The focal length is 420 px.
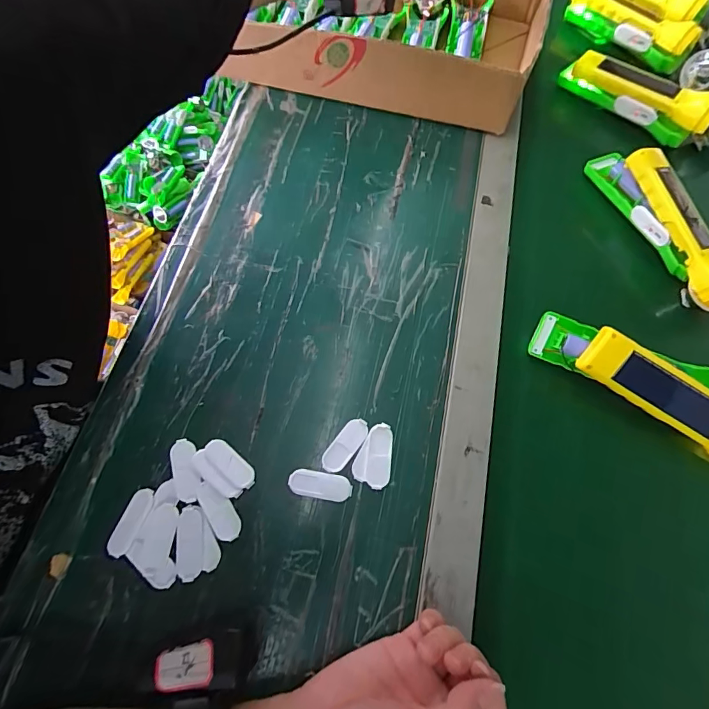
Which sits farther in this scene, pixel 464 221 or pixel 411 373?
pixel 464 221

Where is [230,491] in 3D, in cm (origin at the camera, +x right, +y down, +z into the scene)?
(-10.0, 10.9, 34.0)

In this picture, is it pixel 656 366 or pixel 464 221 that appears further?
pixel 464 221

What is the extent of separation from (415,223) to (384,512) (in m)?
0.289

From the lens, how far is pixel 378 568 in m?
0.323

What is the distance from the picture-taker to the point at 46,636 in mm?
303

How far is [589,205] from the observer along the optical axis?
0.527m

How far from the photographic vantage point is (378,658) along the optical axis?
281mm

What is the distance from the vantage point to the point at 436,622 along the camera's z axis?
28.2 centimetres

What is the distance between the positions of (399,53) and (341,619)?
530 millimetres

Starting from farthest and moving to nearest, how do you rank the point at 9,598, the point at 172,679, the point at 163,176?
the point at 163,176, the point at 9,598, the point at 172,679

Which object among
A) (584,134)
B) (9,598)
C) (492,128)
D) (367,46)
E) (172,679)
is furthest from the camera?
(584,134)

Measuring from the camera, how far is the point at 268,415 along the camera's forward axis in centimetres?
36.8

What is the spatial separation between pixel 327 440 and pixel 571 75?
0.539m

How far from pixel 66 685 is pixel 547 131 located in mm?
753

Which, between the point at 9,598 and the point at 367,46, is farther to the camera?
the point at 367,46

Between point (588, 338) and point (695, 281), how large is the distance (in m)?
0.135

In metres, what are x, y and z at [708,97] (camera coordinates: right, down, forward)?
(0.391, -0.284, 0.464)

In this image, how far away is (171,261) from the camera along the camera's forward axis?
432mm

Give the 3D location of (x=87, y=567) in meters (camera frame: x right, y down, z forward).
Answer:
(-0.204, 0.163, 0.324)

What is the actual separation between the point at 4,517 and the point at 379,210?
44.2 cm

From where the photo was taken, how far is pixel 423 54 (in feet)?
1.427

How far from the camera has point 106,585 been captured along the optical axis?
321 millimetres
